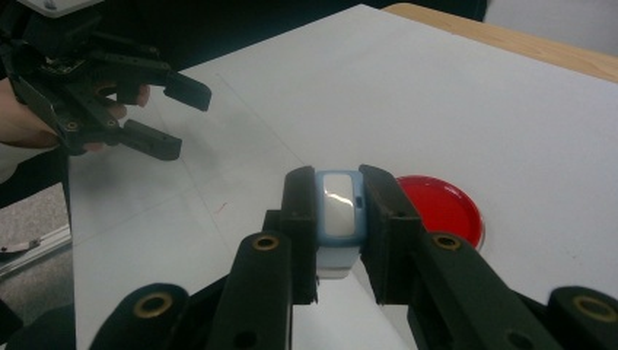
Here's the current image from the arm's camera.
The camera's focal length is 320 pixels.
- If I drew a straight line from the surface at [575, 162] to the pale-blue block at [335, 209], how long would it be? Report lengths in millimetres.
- 256 millimetres
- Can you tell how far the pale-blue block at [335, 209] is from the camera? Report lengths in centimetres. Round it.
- 9 centimetres
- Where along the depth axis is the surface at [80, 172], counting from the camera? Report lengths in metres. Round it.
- 0.32 metres
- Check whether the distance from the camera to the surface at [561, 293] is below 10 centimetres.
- yes
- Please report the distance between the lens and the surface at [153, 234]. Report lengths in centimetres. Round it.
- 25 centimetres
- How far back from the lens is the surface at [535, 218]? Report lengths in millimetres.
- 217 millimetres
